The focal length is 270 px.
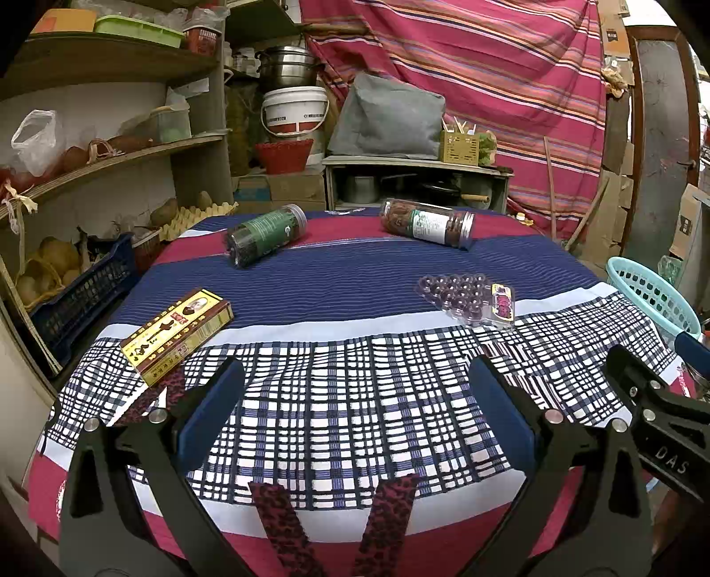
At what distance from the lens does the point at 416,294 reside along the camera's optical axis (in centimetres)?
30.5

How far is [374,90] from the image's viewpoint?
938 mm

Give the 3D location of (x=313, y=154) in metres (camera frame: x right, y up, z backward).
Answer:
(-0.189, 0.583, -1.145)

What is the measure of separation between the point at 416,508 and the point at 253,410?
0.428 ft

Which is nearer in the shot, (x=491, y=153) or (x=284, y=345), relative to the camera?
(x=284, y=345)

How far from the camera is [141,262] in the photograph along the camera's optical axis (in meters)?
0.529

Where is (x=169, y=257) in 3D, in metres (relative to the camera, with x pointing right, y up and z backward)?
(-0.326, 0.044, -0.401)

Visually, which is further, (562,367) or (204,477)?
(562,367)

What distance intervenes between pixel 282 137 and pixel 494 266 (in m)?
1.071

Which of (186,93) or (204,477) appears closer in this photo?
(204,477)

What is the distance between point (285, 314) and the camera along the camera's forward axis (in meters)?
0.279

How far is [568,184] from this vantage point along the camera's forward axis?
4.207 ft

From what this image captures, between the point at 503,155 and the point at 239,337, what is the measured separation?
1.598m

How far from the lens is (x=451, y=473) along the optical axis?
13.2 centimetres

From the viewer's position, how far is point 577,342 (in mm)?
210

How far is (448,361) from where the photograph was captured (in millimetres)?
218

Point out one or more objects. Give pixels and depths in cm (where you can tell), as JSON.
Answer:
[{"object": "yellow box", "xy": [177, 335], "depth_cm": 21.4}, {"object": "clear blister tray", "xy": [468, 298]}, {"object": "brown-filled jar", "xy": [427, 225], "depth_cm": 40.5}, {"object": "cloth-covered table", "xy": [355, 275], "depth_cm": 34.2}, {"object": "low cabinet", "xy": [412, 182], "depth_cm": 115.5}, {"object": "green-label jar", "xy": [265, 235], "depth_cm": 37.1}]

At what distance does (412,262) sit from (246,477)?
1.037 ft
